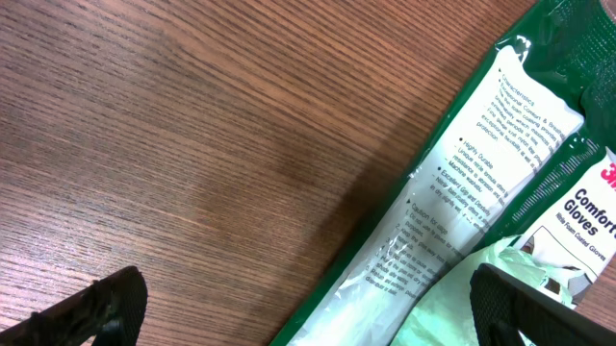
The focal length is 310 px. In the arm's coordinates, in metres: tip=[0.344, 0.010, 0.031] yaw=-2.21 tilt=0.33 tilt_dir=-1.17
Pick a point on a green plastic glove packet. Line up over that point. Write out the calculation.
Green plastic glove packet: pixel (439, 323)
Spot straight below the gripper: (290, 234)
Offset right in the image: about 0.070 m
Offset up in the image: about -0.046 m
Image right, in the arm's axes = (cos(yaw), sin(yaw)) = (cos(-2.21), sin(-2.21)) = (-0.597, -0.803)
Image up, in the arm's axes = (-sin(yaw), cos(yaw)) = (0.803, -0.597)
Move = offset right * image right + offset up * image up = 0.070 * (-0.597, -0.803) + (-0.046) * (0.803, -0.597) = (-0.079, -0.029) m
Goal = tip + move = (0.344, 0.010) + (-0.079, -0.029) = (0.265, -0.019) m
Length of the move = sqrt((-0.079)^2 + (-0.029)^2) = 0.084 m
Lined up to begin with (within 0.02 m)? 0.084 >= 0.02, so no
